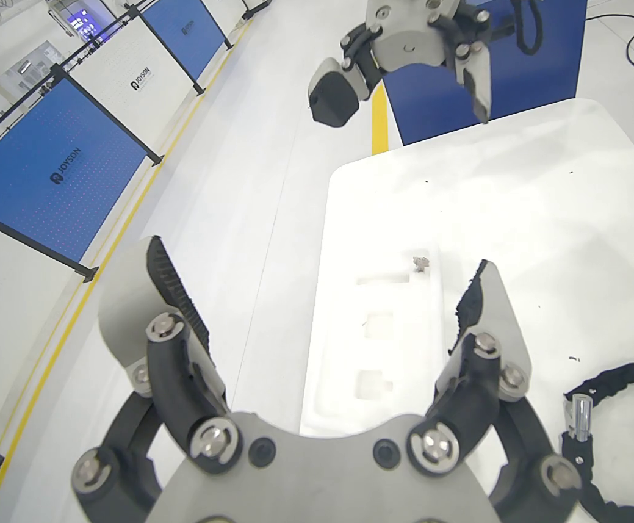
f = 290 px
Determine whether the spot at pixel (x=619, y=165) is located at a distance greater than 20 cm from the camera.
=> Yes
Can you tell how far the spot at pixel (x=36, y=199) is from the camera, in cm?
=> 224.9 cm
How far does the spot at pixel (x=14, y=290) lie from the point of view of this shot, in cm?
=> 213.0 cm
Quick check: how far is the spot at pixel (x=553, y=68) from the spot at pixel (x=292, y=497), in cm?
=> 84.6 cm
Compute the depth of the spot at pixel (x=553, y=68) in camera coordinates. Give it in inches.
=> 21.8 in
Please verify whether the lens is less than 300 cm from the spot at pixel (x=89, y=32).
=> No
